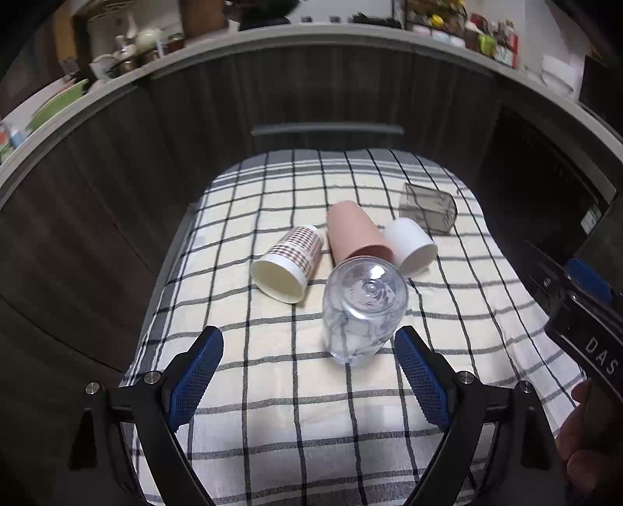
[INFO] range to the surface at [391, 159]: 510mm.
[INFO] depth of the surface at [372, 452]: 188mm.
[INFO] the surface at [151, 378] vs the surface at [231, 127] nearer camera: The surface at [151, 378].
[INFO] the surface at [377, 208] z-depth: 410mm.
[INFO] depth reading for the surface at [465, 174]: 884mm.
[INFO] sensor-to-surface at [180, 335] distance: 274mm.
